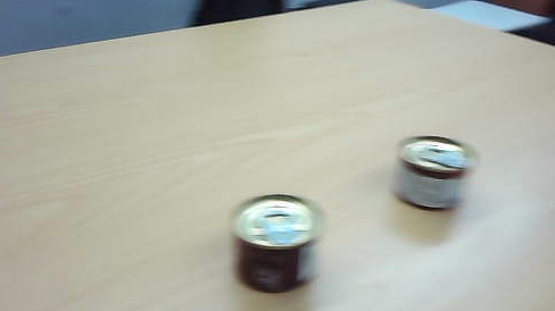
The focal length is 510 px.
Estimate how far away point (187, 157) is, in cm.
46.0
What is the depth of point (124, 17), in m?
1.991
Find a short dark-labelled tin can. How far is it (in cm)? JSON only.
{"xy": [276, 227], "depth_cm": 31.4}
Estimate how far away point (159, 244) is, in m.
0.356
